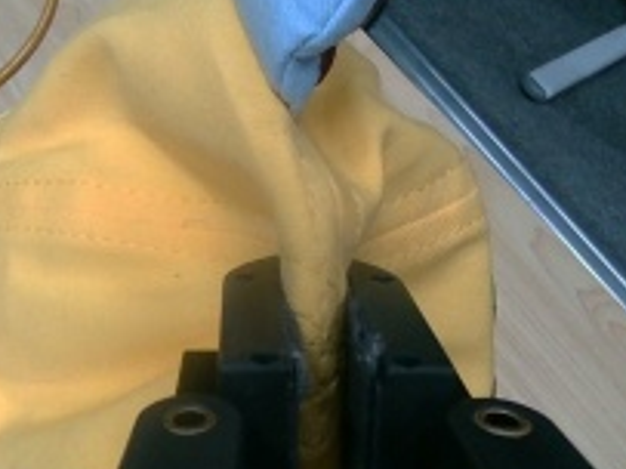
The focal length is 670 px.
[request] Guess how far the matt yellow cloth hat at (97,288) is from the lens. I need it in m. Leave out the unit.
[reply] 0.131
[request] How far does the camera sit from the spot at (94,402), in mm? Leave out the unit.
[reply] 129
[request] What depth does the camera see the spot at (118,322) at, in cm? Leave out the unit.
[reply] 13.0
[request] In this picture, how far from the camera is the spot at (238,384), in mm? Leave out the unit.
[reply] 76
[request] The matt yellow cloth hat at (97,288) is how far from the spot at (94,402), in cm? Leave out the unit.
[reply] 2.3
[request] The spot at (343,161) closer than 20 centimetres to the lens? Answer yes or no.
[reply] yes
